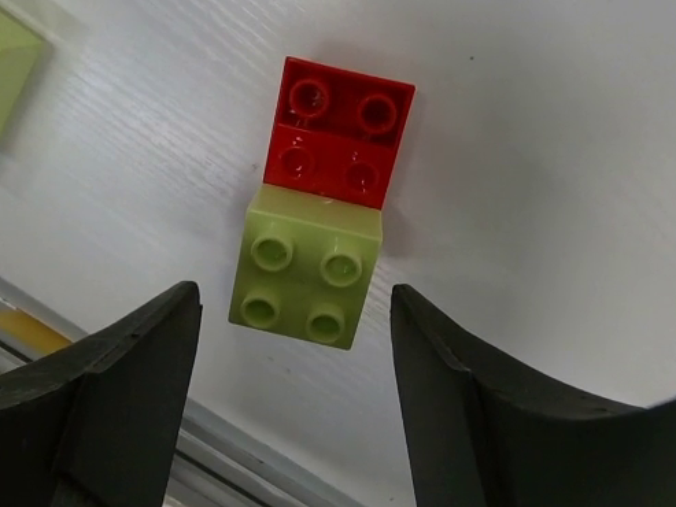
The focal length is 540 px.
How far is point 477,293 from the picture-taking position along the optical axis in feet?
0.55

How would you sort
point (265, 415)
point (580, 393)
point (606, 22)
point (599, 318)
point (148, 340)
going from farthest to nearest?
point (265, 415) > point (599, 318) > point (606, 22) > point (148, 340) > point (580, 393)

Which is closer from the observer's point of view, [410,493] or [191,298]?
[191,298]

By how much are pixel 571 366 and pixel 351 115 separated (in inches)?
4.34

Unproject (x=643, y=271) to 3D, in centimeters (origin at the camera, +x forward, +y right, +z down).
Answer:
(16.1, 9.0, 0.5)

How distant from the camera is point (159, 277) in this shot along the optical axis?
0.17 metres

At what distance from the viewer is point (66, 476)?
0.07 meters

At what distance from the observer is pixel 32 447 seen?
6.3cm

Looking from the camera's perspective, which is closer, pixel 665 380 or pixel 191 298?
pixel 191 298

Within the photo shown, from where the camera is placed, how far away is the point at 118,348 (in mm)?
94

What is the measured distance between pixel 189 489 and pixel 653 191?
0.622ft

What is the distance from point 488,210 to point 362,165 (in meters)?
0.04

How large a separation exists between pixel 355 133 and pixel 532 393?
7.7 cm

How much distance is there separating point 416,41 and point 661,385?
0.14 meters

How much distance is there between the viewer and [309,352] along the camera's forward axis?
0.18 metres

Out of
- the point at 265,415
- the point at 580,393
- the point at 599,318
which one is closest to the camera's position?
the point at 580,393

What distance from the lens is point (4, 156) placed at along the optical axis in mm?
157

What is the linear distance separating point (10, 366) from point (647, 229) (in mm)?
216

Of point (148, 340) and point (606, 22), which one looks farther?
point (606, 22)

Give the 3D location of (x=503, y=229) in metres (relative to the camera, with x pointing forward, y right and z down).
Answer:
(0.158, 0.048, -0.007)

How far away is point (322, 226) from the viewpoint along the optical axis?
122mm

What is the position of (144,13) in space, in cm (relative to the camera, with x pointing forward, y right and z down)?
(13.7, -5.1, -6.4)

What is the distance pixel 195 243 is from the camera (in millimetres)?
166
